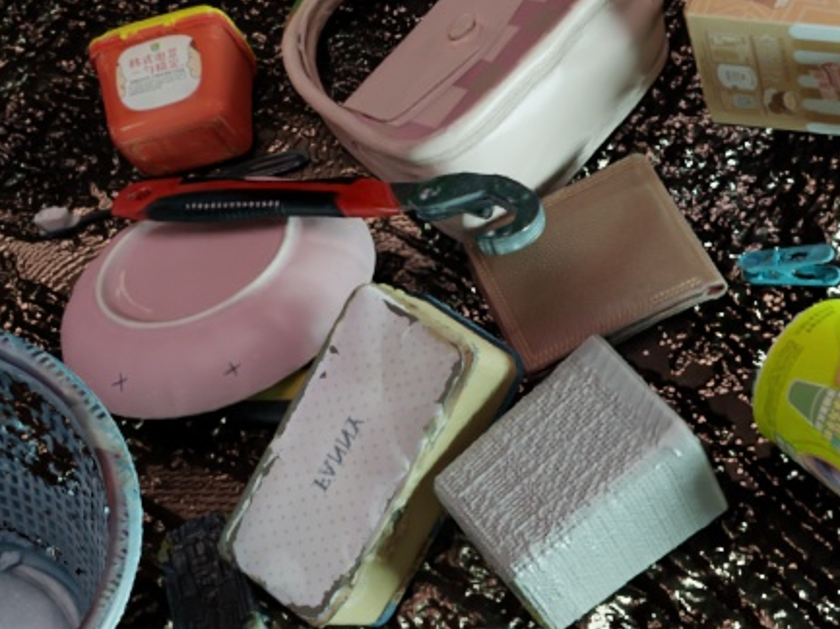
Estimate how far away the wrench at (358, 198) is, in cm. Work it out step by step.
Opposite edges: (112, 212), (544, 212)
Real size across the line of sight ≈ 24.0 cm
Size in pixels = 544 - 112 = 432 px
Focal length ≈ 1780 px
Depth = focal length × real size / size in pixels = 1780 × 24.0 / 432 = 98.9 cm
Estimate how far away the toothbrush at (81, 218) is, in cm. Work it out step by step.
Opposite edges: (30, 227), (309, 159)
Real size across the line of sight ≈ 17.9 cm
Size in pixels = √((309 - 30)² + (227 - 159)²) = 287 px
Depth = focal length × real size / size in pixels = 1780 × 17.9 / 287 = 111.0 cm
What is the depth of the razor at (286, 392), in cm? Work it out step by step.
Opposite edges: (233, 406), (524, 385)
Real size across the line of sight ≈ 16.1 cm
Size in pixels = √((524 - 233)² + (406 - 385)²) = 292 px
Depth = focal length × real size / size in pixels = 1780 × 16.1 / 292 = 98.1 cm
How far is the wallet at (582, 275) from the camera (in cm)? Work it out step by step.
Opposite edges: (494, 317), (687, 220)
Real size across the line of sight ≈ 12.1 cm
Size in pixels = √((687 - 494)² + (317 - 220)²) = 216 px
Depth = focal length × real size / size in pixels = 1780 × 12.1 / 216 = 99.7 cm
